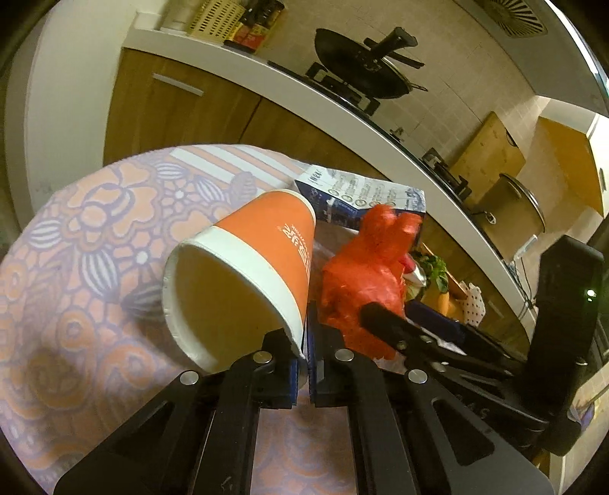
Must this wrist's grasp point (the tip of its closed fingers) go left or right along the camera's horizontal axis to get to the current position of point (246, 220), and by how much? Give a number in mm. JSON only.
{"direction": "left", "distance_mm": 25}

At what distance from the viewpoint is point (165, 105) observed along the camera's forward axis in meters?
0.345

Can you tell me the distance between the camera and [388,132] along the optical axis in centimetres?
44.4

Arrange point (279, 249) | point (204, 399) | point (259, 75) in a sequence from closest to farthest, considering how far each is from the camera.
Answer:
point (204, 399) < point (279, 249) < point (259, 75)

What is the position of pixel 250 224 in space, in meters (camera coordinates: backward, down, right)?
(-0.094, -0.012, -0.022)

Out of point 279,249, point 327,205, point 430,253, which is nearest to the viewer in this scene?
point 279,249

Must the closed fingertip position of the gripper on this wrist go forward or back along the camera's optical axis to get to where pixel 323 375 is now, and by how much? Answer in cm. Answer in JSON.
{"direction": "back", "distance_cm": 5.7}

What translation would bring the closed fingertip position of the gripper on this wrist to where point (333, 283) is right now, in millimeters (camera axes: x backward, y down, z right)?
(-33, -13, 21)

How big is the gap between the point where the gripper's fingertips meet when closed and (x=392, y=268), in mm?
81

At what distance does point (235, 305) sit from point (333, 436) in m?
0.108

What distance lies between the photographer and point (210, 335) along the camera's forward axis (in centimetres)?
11.0

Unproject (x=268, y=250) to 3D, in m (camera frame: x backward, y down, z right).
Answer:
(-0.087, -0.001, -0.013)

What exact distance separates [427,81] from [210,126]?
0.834 metres

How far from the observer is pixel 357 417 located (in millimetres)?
51

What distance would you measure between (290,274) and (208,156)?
0.193 metres

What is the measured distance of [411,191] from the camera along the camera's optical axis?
21.4 centimetres

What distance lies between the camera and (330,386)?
0.069 metres

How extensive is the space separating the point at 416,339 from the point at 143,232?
0.585 feet

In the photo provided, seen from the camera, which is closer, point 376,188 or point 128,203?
point 128,203

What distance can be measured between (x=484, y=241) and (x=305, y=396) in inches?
19.25

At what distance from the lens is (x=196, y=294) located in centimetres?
10.7

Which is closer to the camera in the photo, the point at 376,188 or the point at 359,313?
the point at 359,313

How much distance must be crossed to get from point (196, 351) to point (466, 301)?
0.994 feet

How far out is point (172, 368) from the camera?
0.097 m

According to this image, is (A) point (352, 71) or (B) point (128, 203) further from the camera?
(A) point (352, 71)

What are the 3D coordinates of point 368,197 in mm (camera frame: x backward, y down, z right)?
(-222, -55, 63)

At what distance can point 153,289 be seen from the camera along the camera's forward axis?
115mm
